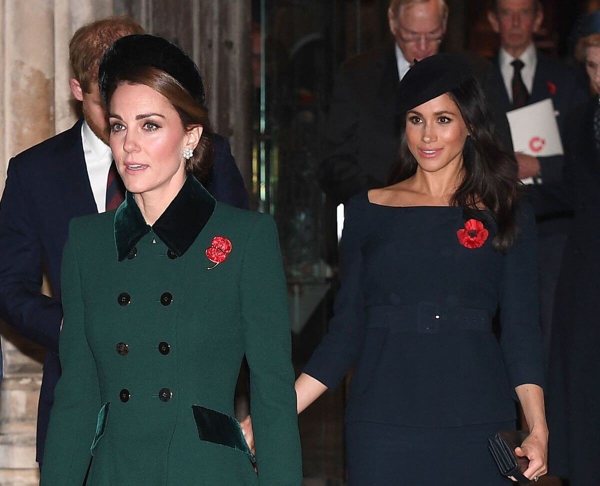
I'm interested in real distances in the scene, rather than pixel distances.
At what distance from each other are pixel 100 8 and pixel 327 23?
997 centimetres

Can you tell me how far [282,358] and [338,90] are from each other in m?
6.12

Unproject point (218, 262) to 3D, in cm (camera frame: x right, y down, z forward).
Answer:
(-20, 5, 619)

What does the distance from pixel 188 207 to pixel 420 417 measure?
1809mm

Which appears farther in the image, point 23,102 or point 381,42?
point 381,42

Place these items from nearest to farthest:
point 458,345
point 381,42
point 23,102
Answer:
point 458,345
point 23,102
point 381,42

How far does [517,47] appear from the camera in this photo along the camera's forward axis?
14.2m

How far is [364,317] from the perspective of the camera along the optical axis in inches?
328

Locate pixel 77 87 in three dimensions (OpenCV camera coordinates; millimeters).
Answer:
(-715, -500, 8070)

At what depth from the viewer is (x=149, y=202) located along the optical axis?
6.38 meters

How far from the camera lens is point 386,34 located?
68.2 ft

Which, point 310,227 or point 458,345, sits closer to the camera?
point 458,345

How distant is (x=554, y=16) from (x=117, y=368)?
69.4ft

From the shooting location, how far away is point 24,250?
8.12 m

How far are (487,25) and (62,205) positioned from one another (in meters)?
18.3

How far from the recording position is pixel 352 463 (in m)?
8.02

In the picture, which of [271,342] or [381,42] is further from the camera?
[381,42]

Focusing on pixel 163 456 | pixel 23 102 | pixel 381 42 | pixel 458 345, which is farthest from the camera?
pixel 381 42

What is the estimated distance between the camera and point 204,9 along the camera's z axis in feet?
42.8

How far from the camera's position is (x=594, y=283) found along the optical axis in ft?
37.4

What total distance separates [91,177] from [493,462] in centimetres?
164

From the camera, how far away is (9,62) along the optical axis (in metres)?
10.5

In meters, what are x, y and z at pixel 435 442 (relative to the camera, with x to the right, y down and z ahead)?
(0.42, 0.62, 7.86)
